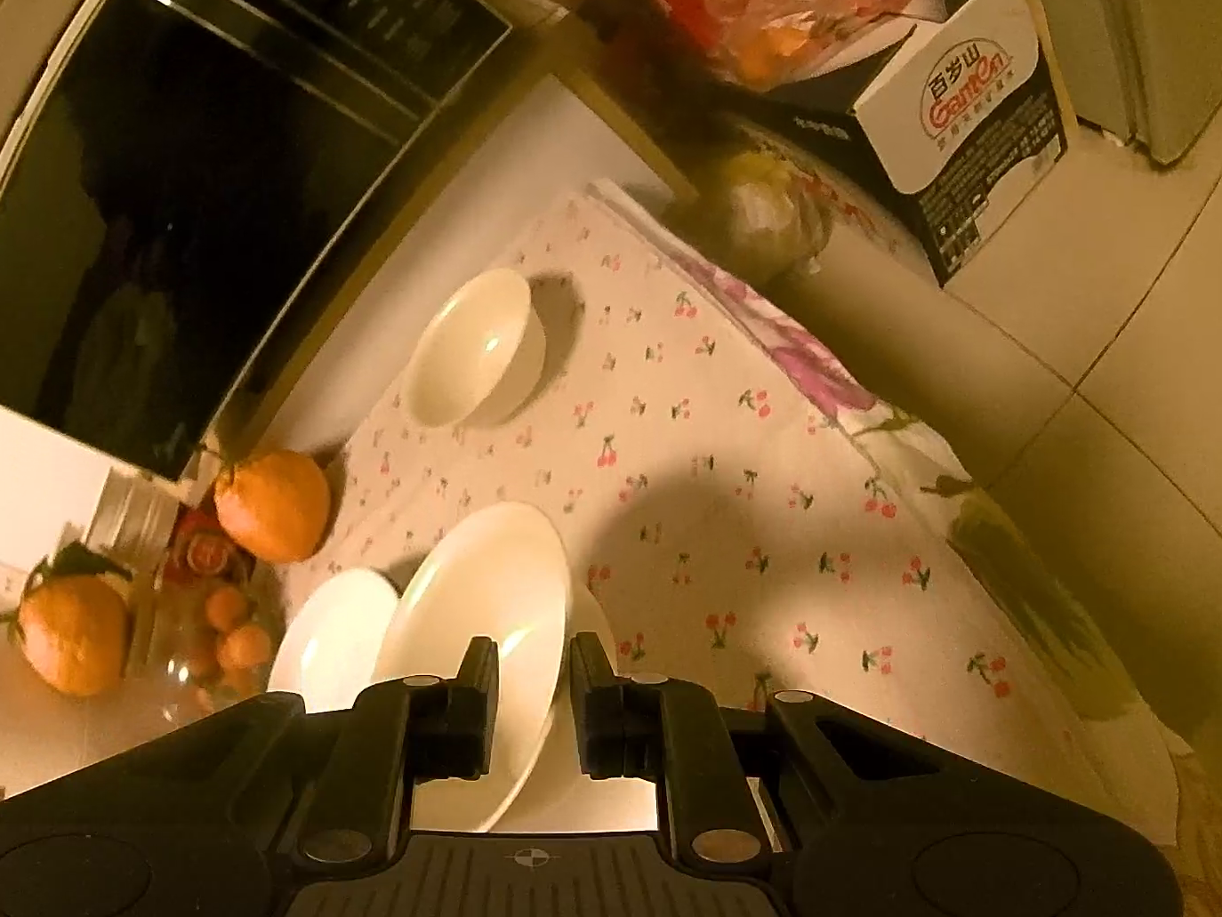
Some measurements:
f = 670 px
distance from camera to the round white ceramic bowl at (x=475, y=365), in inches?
Roughly 17.6in from the viewpoint.
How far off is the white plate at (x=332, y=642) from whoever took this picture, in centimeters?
I'd estimate 42.8cm.
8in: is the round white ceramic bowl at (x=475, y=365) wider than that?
No
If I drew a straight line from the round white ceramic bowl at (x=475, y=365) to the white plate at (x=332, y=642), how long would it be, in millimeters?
It's about 212mm.
